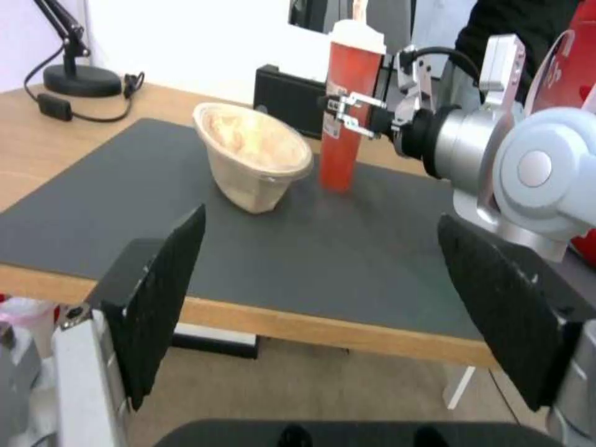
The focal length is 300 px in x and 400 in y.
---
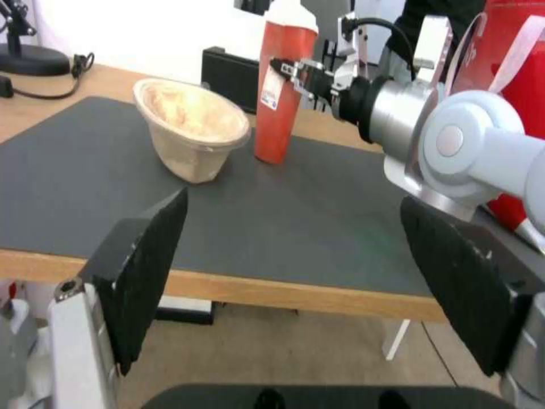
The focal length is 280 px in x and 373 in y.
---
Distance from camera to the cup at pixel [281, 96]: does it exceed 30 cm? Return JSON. {"result": true}
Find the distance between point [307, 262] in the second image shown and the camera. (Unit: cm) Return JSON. {"result_cm": 31.6}
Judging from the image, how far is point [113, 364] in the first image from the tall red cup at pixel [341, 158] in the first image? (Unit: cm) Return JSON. {"result_cm": 44.1}
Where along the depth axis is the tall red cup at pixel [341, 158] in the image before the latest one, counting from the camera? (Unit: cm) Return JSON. {"result_cm": 48.6}
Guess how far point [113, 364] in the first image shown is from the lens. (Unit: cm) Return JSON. {"result_cm": 7.4}
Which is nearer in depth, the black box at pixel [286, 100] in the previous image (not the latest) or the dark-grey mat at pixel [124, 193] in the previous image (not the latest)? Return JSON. {"result": "dark-grey mat"}
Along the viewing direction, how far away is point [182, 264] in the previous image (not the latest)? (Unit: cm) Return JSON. {"result_cm": 10.8}
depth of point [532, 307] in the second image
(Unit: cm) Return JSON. {"result_cm": 7.3}
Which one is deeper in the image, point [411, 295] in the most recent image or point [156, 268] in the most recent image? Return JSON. {"result": "point [411, 295] in the most recent image"}
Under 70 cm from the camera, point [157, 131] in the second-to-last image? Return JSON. {"result": true}
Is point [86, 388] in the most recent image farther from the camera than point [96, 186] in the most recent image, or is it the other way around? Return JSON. {"result": "point [96, 186] in the most recent image"}
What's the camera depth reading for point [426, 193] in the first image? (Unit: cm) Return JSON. {"result_cm": 57.4}
